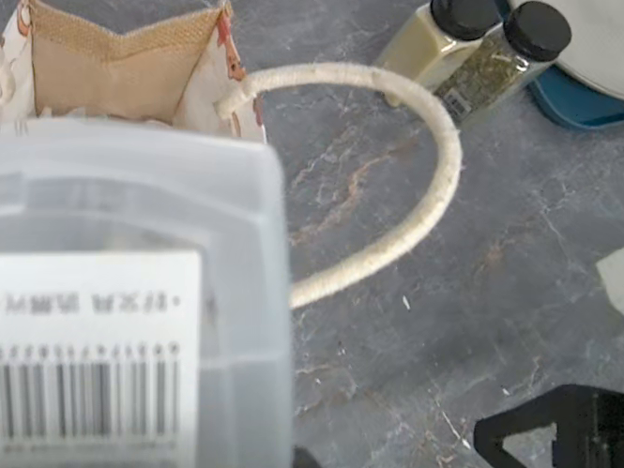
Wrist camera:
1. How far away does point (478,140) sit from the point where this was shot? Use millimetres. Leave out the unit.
588
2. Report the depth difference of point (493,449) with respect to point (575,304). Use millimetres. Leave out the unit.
-153
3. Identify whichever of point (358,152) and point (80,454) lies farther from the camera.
point (358,152)
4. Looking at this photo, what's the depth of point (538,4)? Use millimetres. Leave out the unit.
505
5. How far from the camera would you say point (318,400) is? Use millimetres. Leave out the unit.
468
